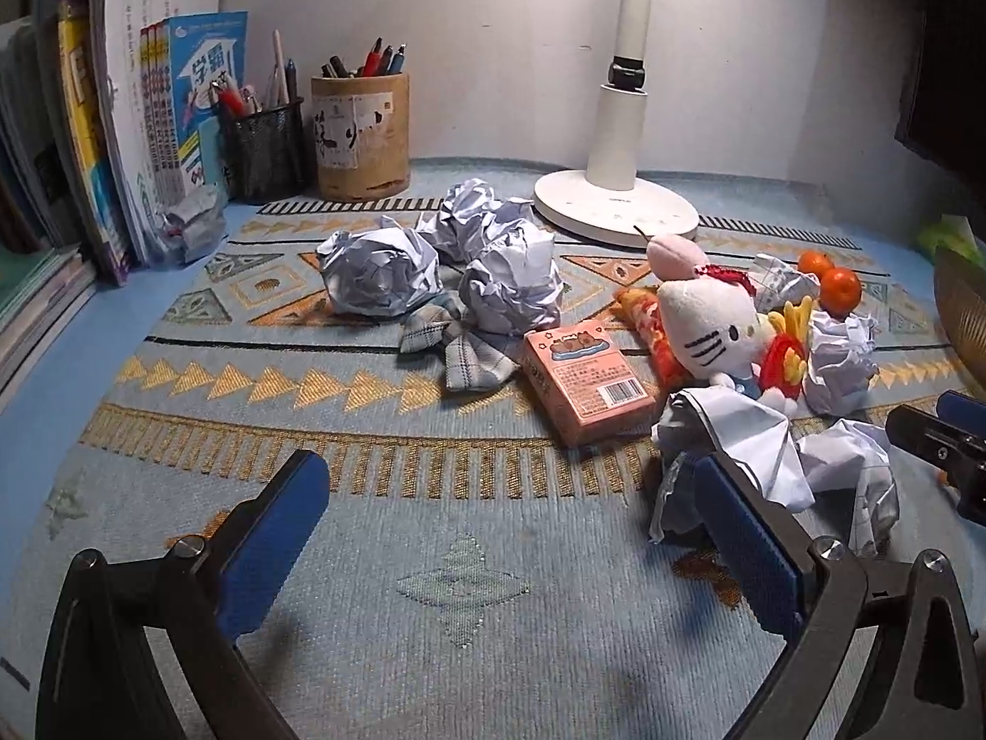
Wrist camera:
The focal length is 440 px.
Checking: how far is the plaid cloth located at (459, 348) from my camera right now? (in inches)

Somewhere near 8.3 inches.

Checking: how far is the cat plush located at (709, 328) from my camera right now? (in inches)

Somewhere near 6.9 inches.

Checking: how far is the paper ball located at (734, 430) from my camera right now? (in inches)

Somewhere near 5.1 inches.

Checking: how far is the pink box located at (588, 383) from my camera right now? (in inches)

Somewhere near 7.5 inches.

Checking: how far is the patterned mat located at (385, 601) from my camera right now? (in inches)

Somewhere near 5.0 inches.

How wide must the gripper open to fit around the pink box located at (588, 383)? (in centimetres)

Approximately 4.6 centimetres.

